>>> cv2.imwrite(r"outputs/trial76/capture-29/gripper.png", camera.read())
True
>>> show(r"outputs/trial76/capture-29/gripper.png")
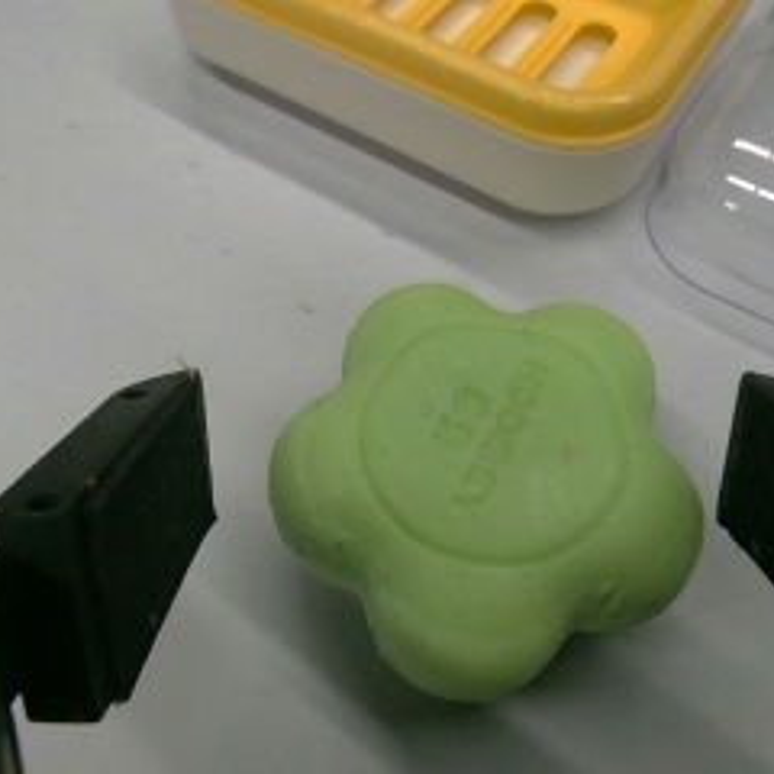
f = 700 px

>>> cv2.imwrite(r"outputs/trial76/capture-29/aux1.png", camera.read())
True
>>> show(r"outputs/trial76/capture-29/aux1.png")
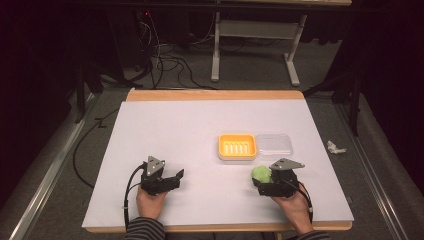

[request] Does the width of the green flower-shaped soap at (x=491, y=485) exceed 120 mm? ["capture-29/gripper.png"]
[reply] no
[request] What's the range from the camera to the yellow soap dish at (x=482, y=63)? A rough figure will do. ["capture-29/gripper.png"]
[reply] It's about 136 mm away.
